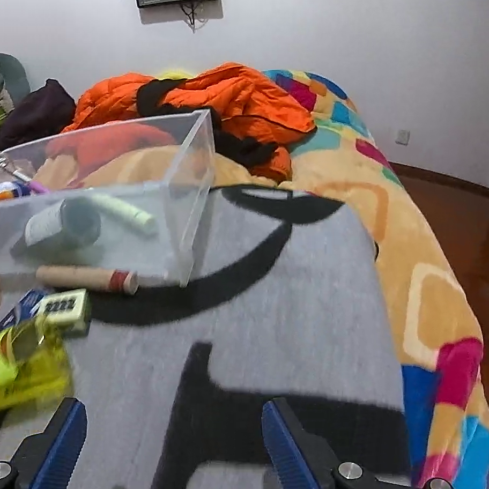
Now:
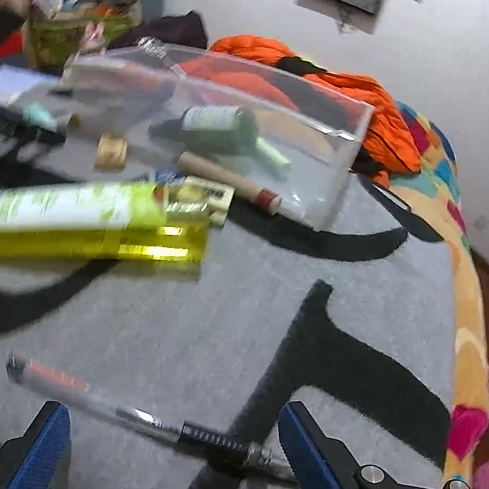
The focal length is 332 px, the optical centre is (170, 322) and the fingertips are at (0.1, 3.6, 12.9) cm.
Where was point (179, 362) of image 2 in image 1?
[77, 486]
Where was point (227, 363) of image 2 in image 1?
[119, 472]
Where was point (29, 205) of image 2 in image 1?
out of view
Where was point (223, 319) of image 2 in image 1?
[106, 431]
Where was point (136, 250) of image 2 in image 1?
[18, 395]
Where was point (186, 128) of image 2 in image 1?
[29, 244]
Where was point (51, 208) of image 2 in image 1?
out of view
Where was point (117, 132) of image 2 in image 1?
out of view
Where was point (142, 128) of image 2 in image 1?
[5, 254]
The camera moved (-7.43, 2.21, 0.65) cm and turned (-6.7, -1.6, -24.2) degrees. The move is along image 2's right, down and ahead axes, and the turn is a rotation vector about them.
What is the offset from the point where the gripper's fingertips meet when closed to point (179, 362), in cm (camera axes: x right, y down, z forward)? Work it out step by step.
Same point in image 1: (77, 486)
Lens distortion: too large to triangulate
Depth by eye ≈ 15.3 cm
Right of the camera = (x - centre x) · depth / focal length = (179 - 170) · 15.3 / 332 = 0.4 cm
Down from the camera = (y - centre y) · depth / focal length = (362 - 322) · 15.3 / 332 = 1.8 cm
From the fingertips = (right, down, depth) - fingertips = (0.4, 1.8, 15.3) - (0.1, 3.6, 12.9) = (0.3, -1.8, 2.4) cm
Would the fingertips close on that exact spot? no
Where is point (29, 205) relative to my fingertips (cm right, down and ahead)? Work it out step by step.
Same point in image 1: out of view, so can't triangulate
Depth by eye ≈ 15.5 cm
Right of the camera ≈ -7.4 cm
Down from the camera ≈ -6.1 cm
From the fingertips = (right, down, depth) - fingertips = (-7.4, -6.1, 15.5) - (0.1, 3.6, 12.9) = (-7.5, -9.7, 2.6) cm
Would the fingertips close on that exact spot? no
